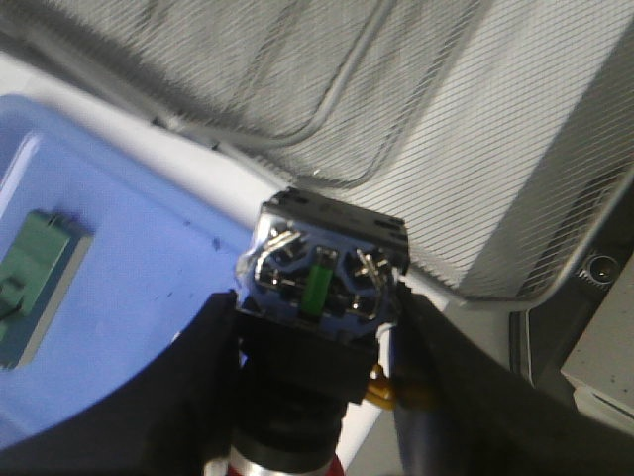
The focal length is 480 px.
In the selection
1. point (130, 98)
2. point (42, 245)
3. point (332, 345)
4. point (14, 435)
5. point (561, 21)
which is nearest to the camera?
point (332, 345)

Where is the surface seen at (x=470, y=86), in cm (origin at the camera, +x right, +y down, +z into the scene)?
(10.8, -9.2, 34.7)

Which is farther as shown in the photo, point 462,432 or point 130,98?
point 130,98

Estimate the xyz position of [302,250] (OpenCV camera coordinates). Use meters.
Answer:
(-0.003, 0.008, 0.109)

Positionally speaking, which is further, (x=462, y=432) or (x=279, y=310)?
(x=279, y=310)

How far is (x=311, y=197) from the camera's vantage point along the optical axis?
128mm

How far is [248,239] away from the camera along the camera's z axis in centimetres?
34.7

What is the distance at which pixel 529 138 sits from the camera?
0.339 metres

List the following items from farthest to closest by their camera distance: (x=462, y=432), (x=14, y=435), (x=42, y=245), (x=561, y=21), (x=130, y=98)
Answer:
(x=14, y=435)
(x=42, y=245)
(x=561, y=21)
(x=130, y=98)
(x=462, y=432)

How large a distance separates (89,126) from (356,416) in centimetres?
31.6

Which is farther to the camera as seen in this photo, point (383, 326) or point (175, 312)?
point (175, 312)

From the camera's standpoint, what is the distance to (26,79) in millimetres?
423

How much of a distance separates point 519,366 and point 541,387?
0.242ft

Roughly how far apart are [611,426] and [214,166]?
0.351 metres

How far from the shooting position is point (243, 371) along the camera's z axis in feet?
0.372

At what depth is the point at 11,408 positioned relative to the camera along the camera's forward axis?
1.362 feet

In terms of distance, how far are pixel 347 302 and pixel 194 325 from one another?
33mm

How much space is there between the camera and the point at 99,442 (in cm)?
6.1

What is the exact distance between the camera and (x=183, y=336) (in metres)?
0.096

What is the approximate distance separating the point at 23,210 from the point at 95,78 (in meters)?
0.276

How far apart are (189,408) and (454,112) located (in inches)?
12.45

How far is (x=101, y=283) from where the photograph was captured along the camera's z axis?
0.401m

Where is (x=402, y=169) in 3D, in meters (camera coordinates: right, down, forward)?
(0.063, -0.035, 0.362)
